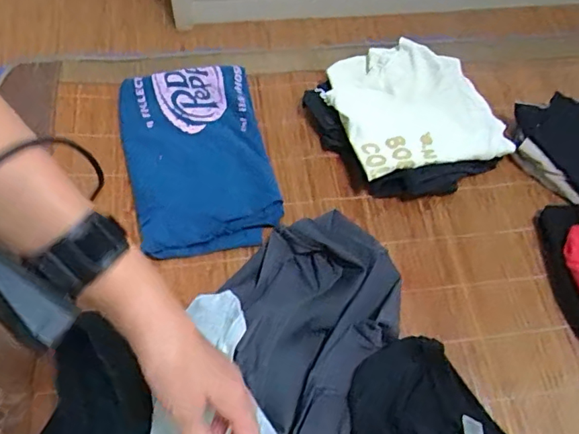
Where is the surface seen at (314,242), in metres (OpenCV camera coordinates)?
(0.030, 0.031, 0.637)

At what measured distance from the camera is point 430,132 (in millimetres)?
705

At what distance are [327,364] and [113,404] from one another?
0.750 feet

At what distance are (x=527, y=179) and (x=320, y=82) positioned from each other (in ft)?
1.104

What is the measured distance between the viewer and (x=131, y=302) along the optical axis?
34.6 cm

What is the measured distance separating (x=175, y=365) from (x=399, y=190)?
44.4 centimetres

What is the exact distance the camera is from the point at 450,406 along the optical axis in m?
0.573

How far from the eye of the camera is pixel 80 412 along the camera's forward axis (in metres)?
0.540

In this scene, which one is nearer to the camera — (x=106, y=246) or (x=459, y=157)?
(x=106, y=246)

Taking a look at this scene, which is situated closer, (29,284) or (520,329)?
(29,284)

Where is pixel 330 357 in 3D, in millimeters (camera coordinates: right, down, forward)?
(47, 159, 589)

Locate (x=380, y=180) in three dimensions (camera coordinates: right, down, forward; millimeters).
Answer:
(122, -49, 699)

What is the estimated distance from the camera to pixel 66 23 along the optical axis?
165.0 cm

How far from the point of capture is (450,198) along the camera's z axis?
2.388 ft

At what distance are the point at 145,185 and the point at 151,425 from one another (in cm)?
31.0

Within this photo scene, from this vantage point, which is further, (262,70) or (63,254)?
(262,70)

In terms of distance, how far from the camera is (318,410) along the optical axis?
560 mm

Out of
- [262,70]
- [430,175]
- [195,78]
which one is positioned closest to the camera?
[430,175]

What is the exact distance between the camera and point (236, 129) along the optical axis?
28.86 inches

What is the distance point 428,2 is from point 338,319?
1.515 m

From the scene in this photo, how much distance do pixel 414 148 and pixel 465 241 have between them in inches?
5.65

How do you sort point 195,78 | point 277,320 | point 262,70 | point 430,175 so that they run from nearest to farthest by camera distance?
point 277,320, point 430,175, point 195,78, point 262,70

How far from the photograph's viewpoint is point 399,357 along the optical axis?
596 millimetres
